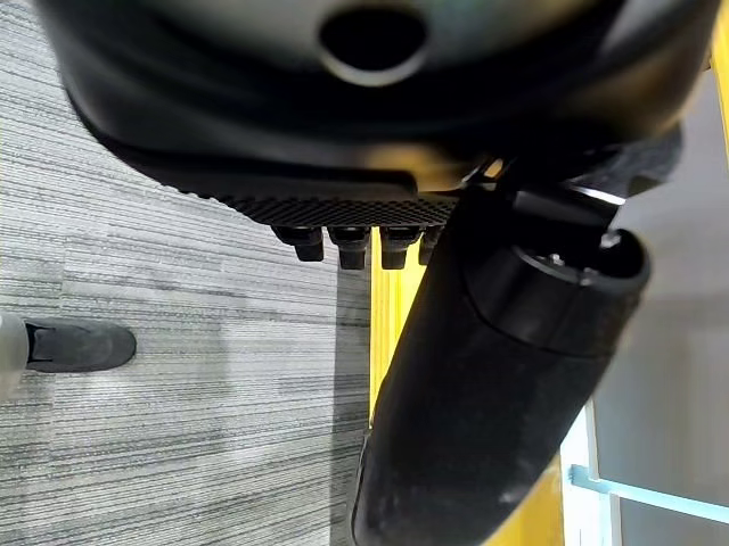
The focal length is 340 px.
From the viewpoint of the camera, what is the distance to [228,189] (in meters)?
0.069

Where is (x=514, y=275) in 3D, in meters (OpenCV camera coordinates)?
(0.025, -0.002, 0.065)

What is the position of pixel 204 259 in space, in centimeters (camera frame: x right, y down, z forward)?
(-28.8, -4.3, 55.7)

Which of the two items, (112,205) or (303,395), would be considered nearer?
(112,205)

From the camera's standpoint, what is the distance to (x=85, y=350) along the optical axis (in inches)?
17.58

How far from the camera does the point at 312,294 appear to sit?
0.658 meters

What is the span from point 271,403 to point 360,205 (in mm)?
588

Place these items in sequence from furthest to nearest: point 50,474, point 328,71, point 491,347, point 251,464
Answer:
point 251,464
point 50,474
point 491,347
point 328,71

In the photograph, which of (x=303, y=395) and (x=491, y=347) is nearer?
(x=491, y=347)

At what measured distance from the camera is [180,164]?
0.198 ft

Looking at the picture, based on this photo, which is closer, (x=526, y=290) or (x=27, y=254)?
(x=526, y=290)

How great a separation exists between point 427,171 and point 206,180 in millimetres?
41

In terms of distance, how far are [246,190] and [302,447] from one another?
0.635 metres

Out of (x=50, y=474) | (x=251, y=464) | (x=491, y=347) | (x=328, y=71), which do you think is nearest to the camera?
(x=328, y=71)

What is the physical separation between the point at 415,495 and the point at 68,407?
0.568 m

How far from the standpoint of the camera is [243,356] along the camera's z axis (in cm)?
57.7

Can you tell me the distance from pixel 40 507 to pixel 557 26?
2.210ft

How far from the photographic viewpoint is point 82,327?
1.485 feet

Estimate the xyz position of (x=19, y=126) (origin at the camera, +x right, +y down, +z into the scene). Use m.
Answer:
(-0.496, -0.218, 0.458)

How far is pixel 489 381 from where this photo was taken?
0.075m

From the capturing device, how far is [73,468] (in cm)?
44.9

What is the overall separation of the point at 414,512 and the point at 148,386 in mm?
550

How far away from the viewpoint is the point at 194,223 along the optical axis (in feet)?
1.820
